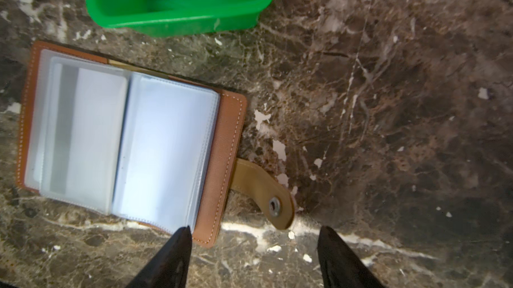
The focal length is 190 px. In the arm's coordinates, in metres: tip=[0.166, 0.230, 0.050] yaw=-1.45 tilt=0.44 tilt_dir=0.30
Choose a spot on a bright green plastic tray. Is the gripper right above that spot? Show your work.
Bright green plastic tray: pixel (228, 9)
Where the gripper would land: (256, 201)
Error right in the image ≈ -0.012 m
Error up in the image ≈ 0.104 m
Image right, in the arm's axes = (cos(yaw), sin(yaw)) = (cos(-1.45), sin(-1.45)) = (0.121, -0.993)
Image up, in the arm's axes = (-sin(yaw), cos(yaw)) = (0.993, 0.121)
Move = error right × image right + error up × image up = -0.012 × (0.121, -0.993) + 0.104 × (0.993, 0.121) = (0.102, 0.025) m
New position = tip + move = (0.166, 0.230) + (0.102, 0.025) = (0.268, 0.255) m
Distance to move = √(0.102² + 0.025²) = 0.105 m
Lined up (within 0.02 m)? 0.105 ≥ 0.02, so no
